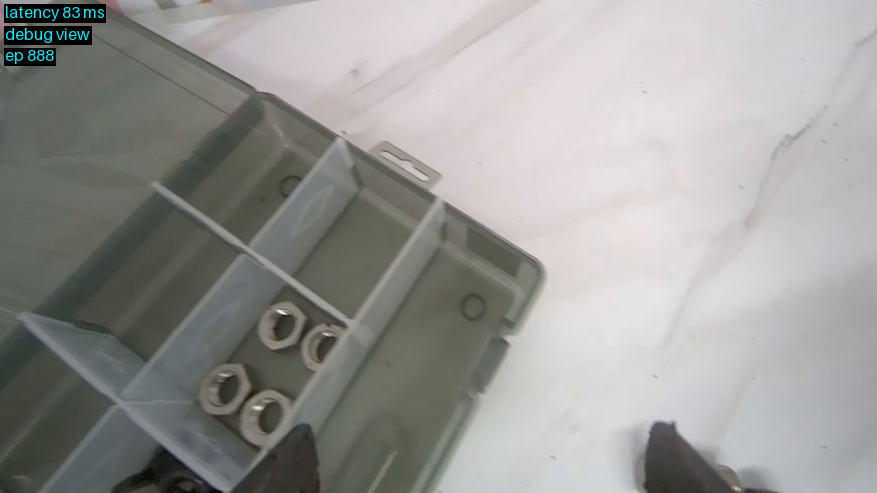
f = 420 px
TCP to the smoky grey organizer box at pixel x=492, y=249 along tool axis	14 centimetres
